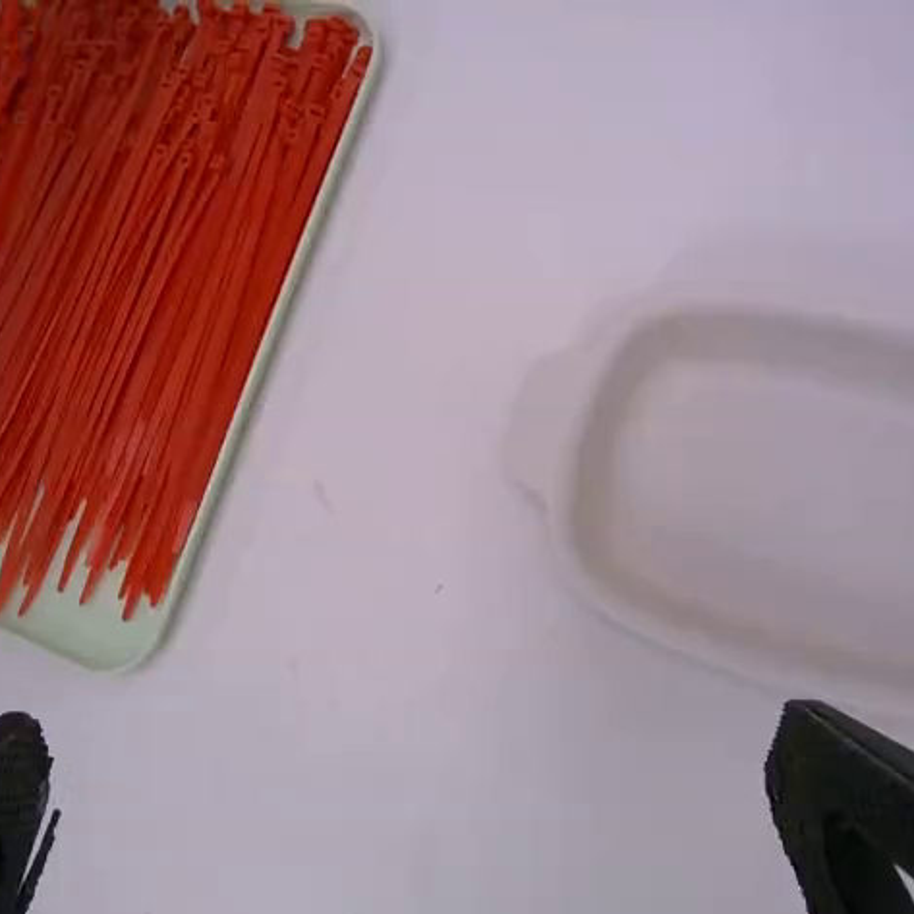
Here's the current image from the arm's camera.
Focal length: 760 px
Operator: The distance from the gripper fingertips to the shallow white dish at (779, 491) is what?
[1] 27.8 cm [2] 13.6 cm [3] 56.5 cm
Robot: 1
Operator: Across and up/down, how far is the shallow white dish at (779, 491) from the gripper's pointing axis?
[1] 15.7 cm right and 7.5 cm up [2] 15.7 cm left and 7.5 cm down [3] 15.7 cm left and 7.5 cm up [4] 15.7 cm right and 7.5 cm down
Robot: 4
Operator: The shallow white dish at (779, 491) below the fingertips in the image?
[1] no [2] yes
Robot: 1
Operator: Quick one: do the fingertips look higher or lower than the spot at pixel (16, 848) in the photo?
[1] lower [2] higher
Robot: 2
